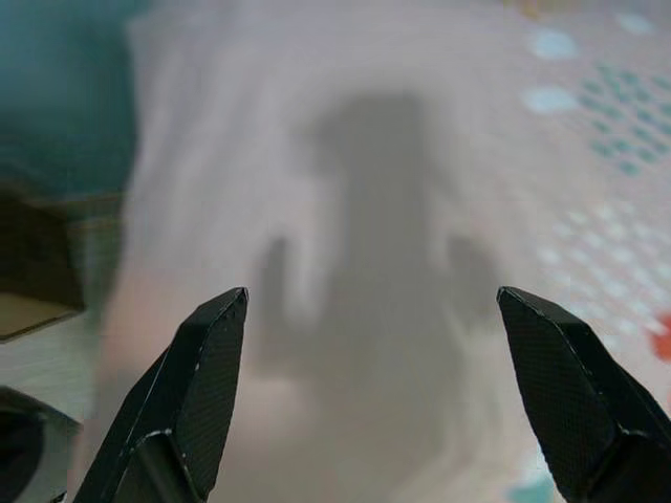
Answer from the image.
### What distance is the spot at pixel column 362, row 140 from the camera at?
~23.3 centimetres

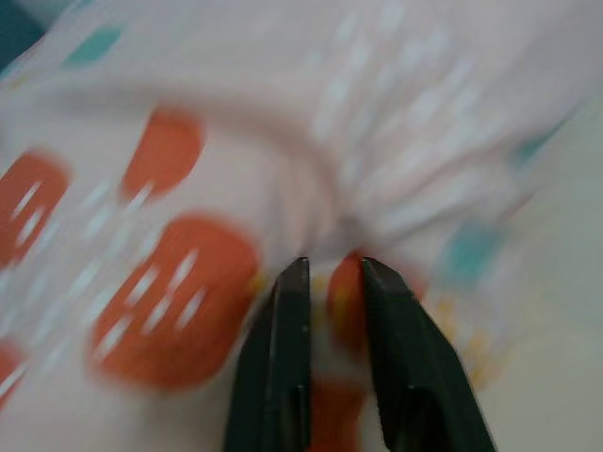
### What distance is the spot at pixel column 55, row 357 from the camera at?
~9.3 centimetres

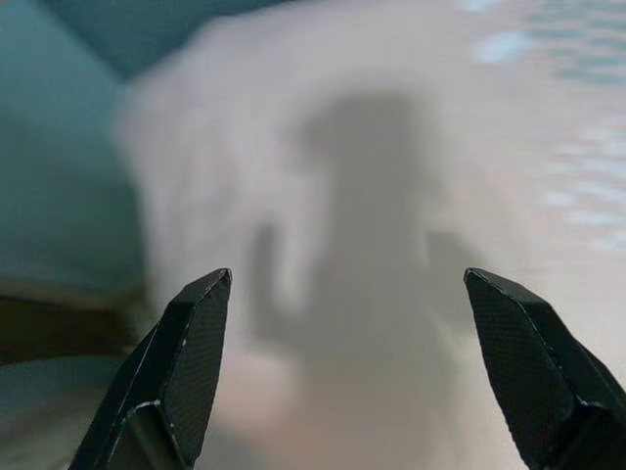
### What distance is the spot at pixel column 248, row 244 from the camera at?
~22.7 centimetres

